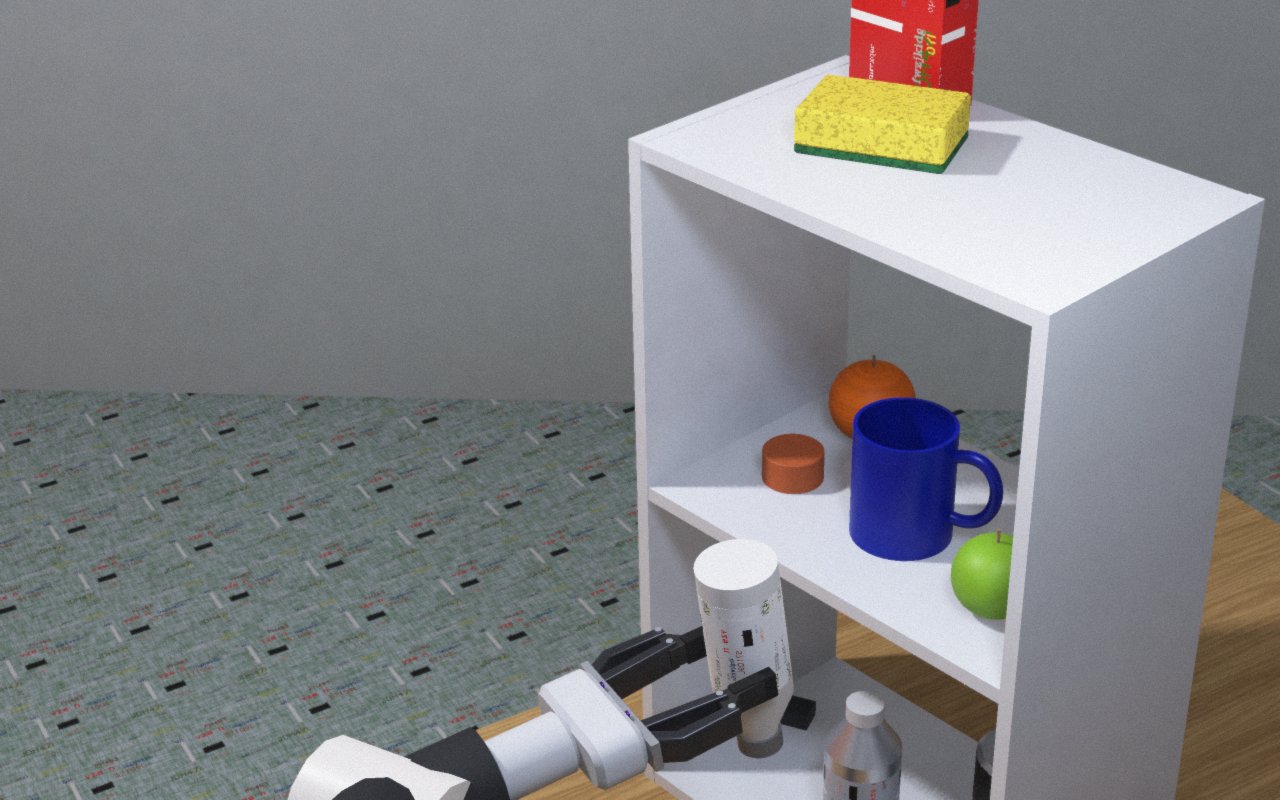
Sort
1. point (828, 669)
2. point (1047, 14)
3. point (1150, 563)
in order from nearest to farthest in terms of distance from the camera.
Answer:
point (1150, 563), point (828, 669), point (1047, 14)

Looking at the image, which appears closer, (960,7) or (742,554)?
(742,554)

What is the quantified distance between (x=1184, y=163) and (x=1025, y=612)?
2451mm

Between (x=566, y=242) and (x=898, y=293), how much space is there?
625 mm

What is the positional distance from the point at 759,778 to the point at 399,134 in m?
2.188

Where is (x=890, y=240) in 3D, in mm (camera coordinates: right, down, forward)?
(160, -102, 1293)

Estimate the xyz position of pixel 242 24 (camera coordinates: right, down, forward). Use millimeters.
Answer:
(-705, -666, 3594)

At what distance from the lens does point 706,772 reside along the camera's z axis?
1726mm

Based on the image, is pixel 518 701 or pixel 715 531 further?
pixel 518 701

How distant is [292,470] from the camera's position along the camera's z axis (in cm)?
374.8

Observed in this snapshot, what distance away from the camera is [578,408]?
3919 mm

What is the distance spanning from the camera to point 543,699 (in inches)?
49.64

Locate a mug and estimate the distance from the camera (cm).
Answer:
[910, 482], 145.2 cm

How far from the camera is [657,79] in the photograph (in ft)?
11.772

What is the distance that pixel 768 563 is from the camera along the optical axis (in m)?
1.247

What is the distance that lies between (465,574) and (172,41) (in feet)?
3.592

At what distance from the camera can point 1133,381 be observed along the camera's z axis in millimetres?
1302

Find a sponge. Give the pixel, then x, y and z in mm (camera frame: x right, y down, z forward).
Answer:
(882, 123), at (165, -188, 1376)

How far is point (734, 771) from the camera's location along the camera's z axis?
1726 millimetres
